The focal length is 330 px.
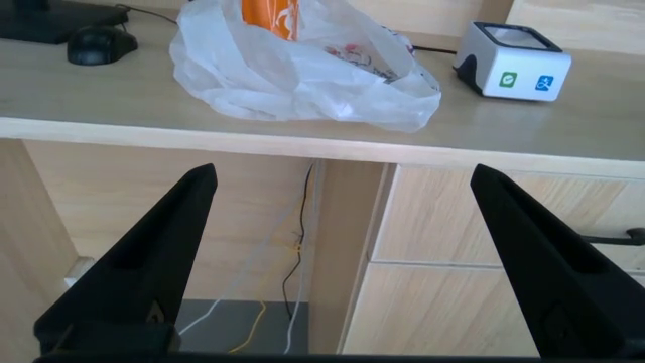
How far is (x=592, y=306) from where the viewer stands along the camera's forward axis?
70 millimetres

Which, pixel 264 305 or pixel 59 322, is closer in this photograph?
pixel 59 322

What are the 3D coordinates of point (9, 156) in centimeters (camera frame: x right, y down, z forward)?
(-69.1, -6.4, 71.1)

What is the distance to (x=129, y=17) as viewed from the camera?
0.523 m

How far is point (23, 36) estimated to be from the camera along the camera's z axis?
15.12 inches

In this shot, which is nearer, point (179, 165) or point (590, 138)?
point (590, 138)

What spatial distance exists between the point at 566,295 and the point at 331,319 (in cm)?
52.3

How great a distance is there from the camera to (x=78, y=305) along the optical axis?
2.63 inches

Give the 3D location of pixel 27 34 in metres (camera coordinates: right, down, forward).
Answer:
(-0.353, -0.182, 0.387)

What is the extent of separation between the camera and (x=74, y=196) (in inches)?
33.07

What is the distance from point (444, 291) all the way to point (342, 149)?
0.777ft

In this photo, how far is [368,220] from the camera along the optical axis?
1.143 feet

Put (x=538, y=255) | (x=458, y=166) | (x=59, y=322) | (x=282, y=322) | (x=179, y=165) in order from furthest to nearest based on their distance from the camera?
(x=282, y=322), (x=179, y=165), (x=458, y=166), (x=538, y=255), (x=59, y=322)

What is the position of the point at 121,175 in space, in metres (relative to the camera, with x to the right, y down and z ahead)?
(-0.498, -0.025, 0.803)

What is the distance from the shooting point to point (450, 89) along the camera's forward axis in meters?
0.382

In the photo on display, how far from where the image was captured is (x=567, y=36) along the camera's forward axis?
675 mm

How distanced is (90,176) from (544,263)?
0.960 meters

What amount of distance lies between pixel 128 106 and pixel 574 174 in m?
0.417

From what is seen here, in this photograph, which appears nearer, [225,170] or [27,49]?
[27,49]

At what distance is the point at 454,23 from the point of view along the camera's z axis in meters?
0.697

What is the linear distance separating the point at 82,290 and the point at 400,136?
0.833 ft

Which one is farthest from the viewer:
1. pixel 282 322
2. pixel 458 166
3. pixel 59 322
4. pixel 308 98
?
pixel 282 322

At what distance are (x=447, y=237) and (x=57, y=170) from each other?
0.906 metres
